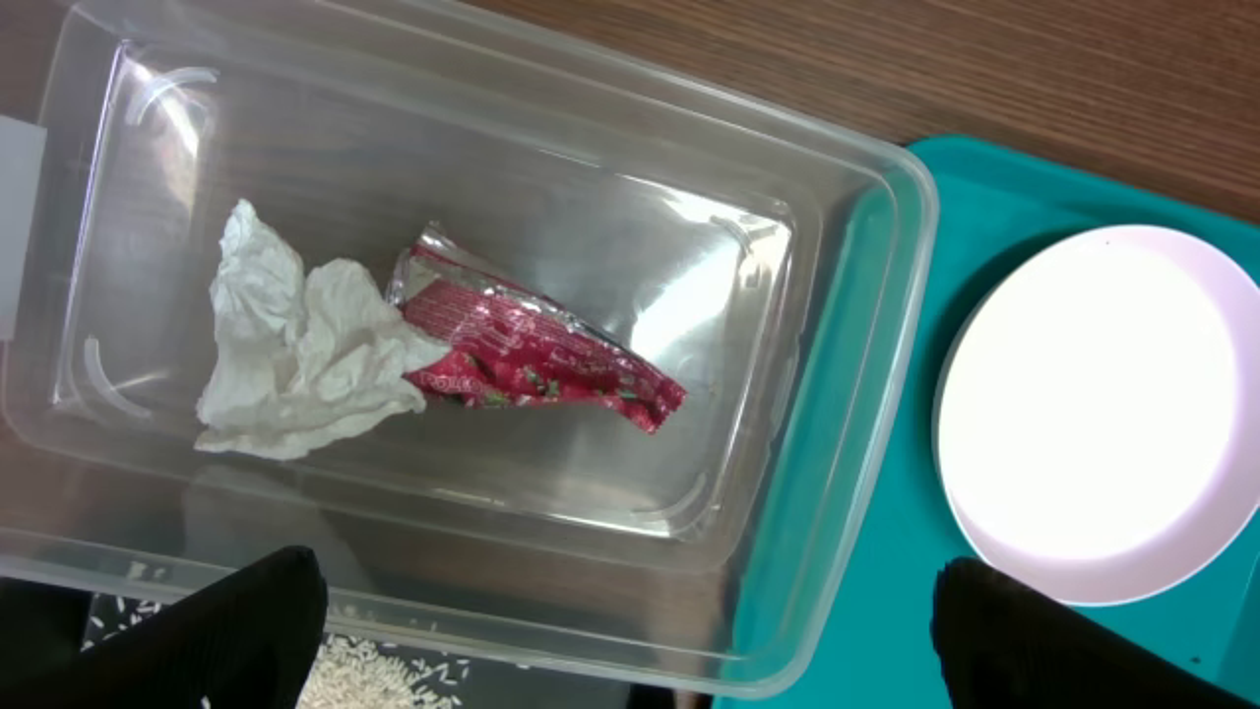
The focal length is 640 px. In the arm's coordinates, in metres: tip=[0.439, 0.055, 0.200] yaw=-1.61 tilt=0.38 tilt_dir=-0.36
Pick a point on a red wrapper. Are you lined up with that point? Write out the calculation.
Red wrapper: pixel (542, 355)
Going straight down, the gripper lands at: (577, 399)
Gap right in the image ≈ -0.015 m
Gap up in the image ≈ 0.018 m
Image right, in the arm's axes = (cos(yaw), sin(yaw)) = (cos(-1.61), sin(-1.61)) = (-0.039, -0.999)
Image up, in the arm's axes = (-sin(yaw), cos(yaw)) = (0.999, -0.039)
Move = gap right × image right + gap up × image up = -0.015 × (-0.039, -0.999) + 0.018 × (0.999, -0.039) = (0.019, 0.014) m
Goal = tip + move = (0.439, 0.055) + (0.019, 0.014) = (0.458, 0.069) m
Distance to move = √(0.019² + 0.014²) = 0.024 m
Lined up (within 0.02 m)? 0.024 ≥ 0.02, so no
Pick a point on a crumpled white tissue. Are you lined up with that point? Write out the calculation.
Crumpled white tissue: pixel (298, 355)
Going straight down, the gripper lands at: (577, 399)
Gap right in the image ≈ -0.108 m
Gap up in the image ≈ 0.019 m
Image right, in the arm's axes = (cos(yaw), sin(yaw)) = (cos(-1.61), sin(-1.61)) = (-0.039, -0.999)
Image up, in the arm's axes = (-sin(yaw), cos(yaw)) = (0.999, -0.039)
Move = gap right × image right + gap up × image up = -0.108 × (-0.039, -0.999) + 0.019 × (0.999, -0.039) = (0.023, 0.107) m
Goal = tip + move = (0.439, 0.055) + (0.023, 0.107) = (0.462, 0.162) m
Distance to move = √(0.023² + 0.107²) = 0.109 m
Lined up (within 0.02 m)? 0.109 ≥ 0.02, so no
